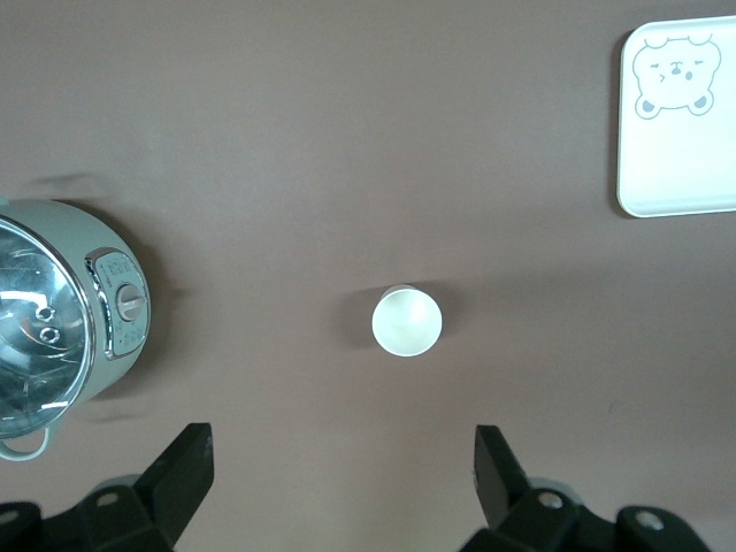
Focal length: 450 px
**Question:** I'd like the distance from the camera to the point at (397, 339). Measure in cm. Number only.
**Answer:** 50

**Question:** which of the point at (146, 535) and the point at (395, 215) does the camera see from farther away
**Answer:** point at (395, 215)

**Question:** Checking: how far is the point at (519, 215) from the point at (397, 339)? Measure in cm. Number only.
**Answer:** 22

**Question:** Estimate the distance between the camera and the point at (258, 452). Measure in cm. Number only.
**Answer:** 61

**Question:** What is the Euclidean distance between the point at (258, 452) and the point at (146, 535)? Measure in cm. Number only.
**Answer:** 57

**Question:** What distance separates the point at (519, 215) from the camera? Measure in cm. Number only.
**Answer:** 55

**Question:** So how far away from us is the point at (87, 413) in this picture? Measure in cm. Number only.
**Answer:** 60

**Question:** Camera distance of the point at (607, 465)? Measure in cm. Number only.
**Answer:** 62

